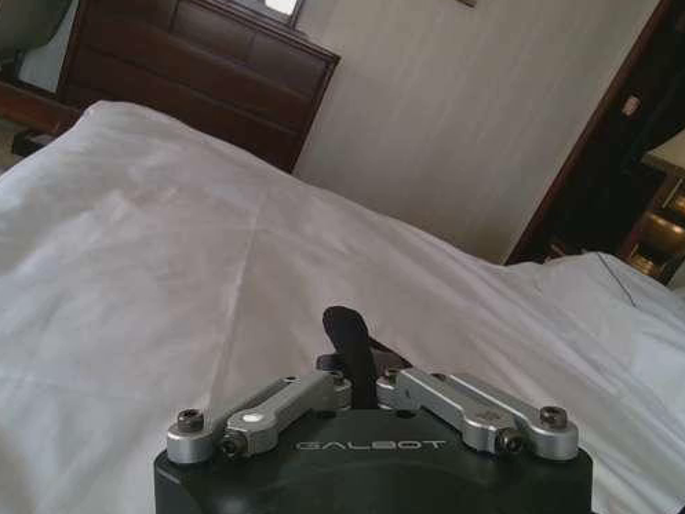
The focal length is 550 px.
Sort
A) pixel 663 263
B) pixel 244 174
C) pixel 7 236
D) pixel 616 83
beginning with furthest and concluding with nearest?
pixel 616 83 > pixel 663 263 > pixel 244 174 > pixel 7 236

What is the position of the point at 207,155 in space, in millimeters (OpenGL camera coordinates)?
(-258, 195, -1025)

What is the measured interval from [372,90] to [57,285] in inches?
108.64

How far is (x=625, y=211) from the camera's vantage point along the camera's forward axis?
10.122 feet

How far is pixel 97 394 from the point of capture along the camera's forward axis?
40.4 cm

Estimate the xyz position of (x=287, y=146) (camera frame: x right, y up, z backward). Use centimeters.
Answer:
(-26.9, 53.9, -263.5)

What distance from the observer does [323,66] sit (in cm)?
251.4

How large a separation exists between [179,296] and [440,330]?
390 millimetres

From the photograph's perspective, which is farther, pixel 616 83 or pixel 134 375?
pixel 616 83

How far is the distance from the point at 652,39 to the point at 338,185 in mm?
1905

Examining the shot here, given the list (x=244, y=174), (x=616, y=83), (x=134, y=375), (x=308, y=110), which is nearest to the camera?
(x=134, y=375)

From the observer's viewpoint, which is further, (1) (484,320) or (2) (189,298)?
(1) (484,320)

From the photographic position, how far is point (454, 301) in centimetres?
92.7

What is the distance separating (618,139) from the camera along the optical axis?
3.136 meters

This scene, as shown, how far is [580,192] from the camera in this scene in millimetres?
3256

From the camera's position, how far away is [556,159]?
10.928ft

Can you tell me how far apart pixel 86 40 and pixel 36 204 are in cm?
209.1

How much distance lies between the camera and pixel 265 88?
2521 millimetres

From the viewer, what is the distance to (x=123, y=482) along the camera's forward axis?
348 millimetres

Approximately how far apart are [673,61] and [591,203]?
0.868 metres

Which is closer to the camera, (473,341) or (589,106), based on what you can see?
(473,341)

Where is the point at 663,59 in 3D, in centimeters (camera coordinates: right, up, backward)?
(176.1, 108.3, -298.2)

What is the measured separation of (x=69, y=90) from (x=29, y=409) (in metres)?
2.452
